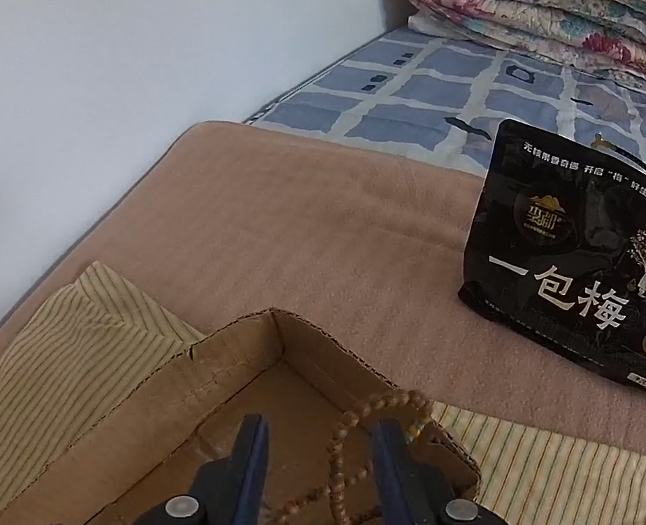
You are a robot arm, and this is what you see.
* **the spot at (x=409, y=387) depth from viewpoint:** 0.29 meters
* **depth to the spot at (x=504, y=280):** 0.30 meters
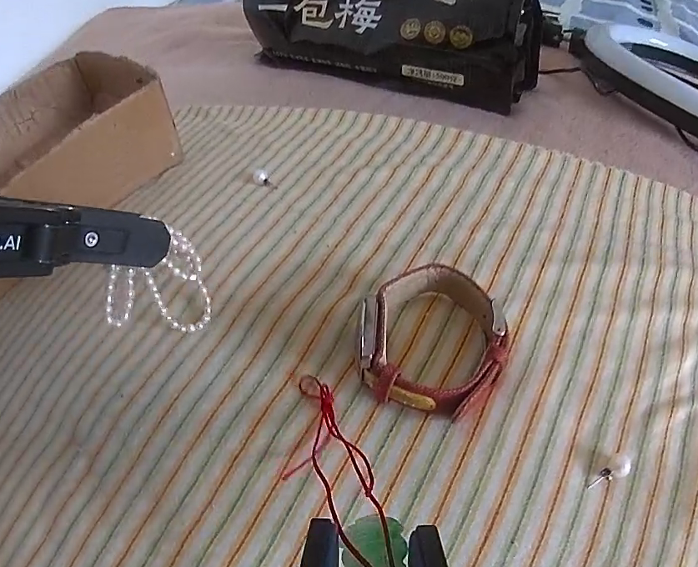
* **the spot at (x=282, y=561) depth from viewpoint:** 0.15 meters
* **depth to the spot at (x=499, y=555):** 0.15 meters
